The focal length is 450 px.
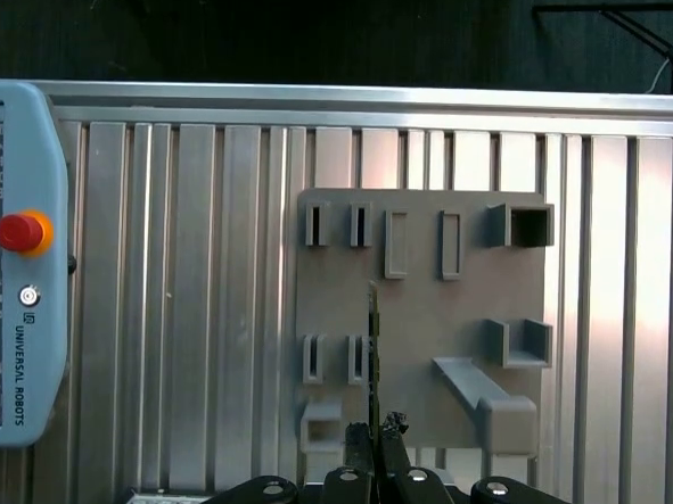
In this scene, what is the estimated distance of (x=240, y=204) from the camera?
39.0 cm

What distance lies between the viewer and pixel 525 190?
383mm

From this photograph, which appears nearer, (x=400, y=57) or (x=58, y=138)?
(x=58, y=138)

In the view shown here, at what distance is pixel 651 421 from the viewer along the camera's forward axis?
37.7 cm

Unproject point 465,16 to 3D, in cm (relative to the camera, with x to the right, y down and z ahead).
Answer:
(33.8, -62.0, 117.5)

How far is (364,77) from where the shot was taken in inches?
46.25

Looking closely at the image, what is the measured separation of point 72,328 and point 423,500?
1.262ft

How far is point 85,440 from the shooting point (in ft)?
1.293

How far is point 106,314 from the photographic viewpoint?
392 mm

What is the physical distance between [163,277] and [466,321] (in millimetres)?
261

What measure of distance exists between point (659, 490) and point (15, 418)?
53.7 centimetres

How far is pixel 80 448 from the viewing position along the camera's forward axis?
1.294ft

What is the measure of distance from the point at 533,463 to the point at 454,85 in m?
1.009

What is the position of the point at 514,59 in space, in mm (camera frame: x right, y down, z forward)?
(464, -503, 1168)

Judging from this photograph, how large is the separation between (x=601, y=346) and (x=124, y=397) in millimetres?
415

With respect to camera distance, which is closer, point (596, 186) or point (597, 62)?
point (596, 186)

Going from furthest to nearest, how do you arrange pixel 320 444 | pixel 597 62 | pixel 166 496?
1. pixel 597 62
2. pixel 166 496
3. pixel 320 444

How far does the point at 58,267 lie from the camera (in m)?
0.360

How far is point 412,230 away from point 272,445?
22.0cm

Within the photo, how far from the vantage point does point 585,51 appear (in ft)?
3.820

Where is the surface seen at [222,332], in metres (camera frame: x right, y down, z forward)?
(-0.098, 0.069, 0.389)

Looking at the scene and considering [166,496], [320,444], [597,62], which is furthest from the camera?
[597,62]
